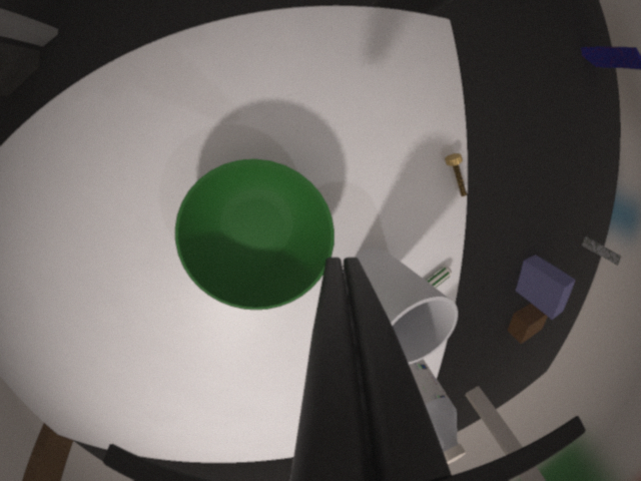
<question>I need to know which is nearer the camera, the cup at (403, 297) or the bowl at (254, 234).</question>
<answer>cup</answer>
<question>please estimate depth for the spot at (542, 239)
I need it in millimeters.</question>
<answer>1541</answer>
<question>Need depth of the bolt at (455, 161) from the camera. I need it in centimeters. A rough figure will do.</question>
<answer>22</answer>
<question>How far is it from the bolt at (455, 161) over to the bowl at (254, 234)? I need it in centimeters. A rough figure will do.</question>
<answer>21</answer>
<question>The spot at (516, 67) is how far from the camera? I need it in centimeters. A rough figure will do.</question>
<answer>97</answer>
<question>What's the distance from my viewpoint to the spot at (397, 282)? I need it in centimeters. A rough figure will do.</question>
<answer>19</answer>
